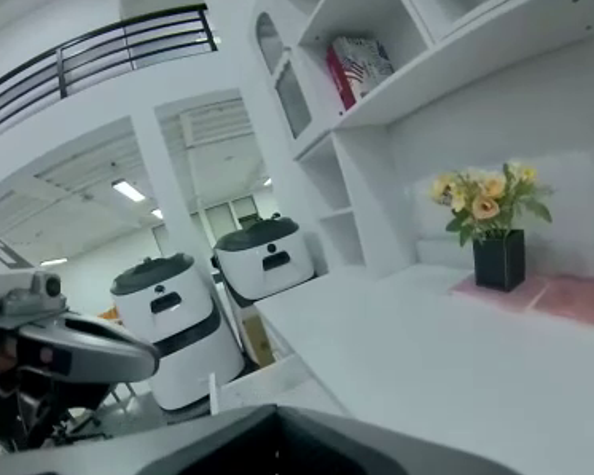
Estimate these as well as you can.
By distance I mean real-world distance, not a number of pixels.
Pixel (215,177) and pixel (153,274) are 3036 mm apart.
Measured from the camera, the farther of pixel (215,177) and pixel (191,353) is pixel (215,177).
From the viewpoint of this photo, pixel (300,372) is 548 mm away.
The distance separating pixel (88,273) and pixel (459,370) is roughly 5759 mm.
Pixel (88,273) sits 3902 mm from the camera.
